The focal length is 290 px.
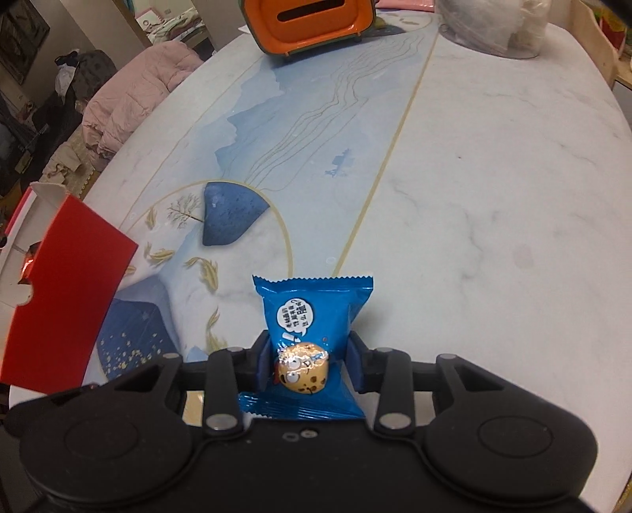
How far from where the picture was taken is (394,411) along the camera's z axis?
61 mm

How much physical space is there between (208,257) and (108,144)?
896 mm

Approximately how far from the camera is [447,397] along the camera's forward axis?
0.070m

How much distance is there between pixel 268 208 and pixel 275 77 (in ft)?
0.817

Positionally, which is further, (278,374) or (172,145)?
(172,145)

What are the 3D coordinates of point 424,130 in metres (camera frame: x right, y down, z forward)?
(0.111, -0.133, 0.246)

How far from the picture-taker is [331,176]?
0.825 ft

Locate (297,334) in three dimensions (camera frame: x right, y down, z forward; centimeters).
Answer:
(-0.6, 3.0, 13.2)

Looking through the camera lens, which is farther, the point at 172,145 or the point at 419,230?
the point at 172,145

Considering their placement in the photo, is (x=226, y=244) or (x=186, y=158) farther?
(x=186, y=158)

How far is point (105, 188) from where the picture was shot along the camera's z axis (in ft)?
1.256

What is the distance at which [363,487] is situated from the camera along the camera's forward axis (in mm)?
40

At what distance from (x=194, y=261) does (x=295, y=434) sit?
9.09 inches

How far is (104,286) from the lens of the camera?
0.259m

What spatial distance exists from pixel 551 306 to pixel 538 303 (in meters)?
0.012

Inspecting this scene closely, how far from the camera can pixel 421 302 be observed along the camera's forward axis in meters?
0.186

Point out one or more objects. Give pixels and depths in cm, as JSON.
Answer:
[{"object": "cartoon cookie", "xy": [316, 315], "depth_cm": 13.6}]

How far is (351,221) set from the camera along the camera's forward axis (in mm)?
227
